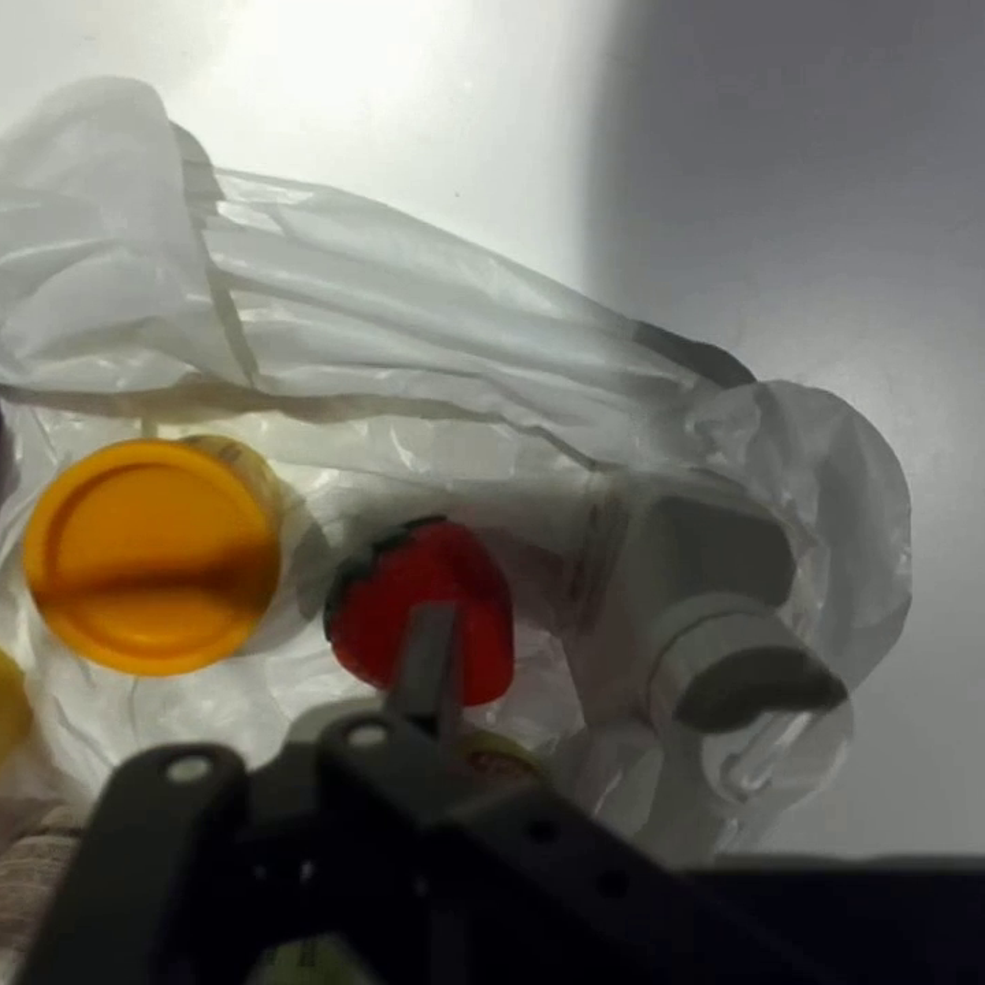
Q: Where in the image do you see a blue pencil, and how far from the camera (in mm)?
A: No blue pencil in this image
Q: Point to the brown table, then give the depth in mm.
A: Not visible
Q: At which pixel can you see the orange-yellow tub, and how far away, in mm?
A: (153, 553), 212 mm
